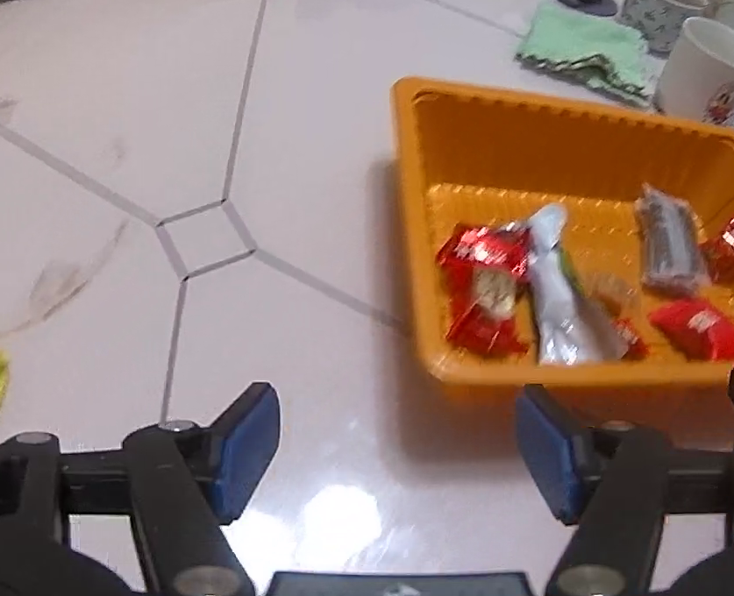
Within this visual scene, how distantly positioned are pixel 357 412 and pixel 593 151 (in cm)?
23.8

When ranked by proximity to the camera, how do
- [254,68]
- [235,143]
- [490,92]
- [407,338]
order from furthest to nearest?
[254,68] → [235,143] → [490,92] → [407,338]

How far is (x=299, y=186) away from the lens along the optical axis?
0.410 metres

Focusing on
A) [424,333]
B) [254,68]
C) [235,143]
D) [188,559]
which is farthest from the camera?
[254,68]

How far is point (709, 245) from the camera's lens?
1.322 ft

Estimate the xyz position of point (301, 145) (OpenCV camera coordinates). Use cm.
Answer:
(-4.5, -10.3, 43.4)

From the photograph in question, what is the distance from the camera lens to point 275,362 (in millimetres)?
333

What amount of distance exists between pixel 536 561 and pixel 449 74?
383mm

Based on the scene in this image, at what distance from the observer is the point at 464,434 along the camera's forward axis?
0.323 meters

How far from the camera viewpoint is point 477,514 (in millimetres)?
299

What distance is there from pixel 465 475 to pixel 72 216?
0.887 feet

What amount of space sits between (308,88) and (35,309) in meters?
0.261

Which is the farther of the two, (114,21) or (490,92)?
(114,21)

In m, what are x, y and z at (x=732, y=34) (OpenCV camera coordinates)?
(0.331, -0.233, 0.490)

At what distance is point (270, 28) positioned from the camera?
0.518m

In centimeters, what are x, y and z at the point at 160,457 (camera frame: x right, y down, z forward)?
(-3.1, 2.4, 9.3)

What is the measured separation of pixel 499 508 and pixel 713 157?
0.302m

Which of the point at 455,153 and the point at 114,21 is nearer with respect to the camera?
the point at 455,153

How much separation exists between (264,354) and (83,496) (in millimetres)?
245

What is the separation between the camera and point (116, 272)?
350 millimetres

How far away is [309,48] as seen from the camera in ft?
1.666

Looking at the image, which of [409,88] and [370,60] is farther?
[370,60]

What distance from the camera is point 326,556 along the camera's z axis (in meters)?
0.277
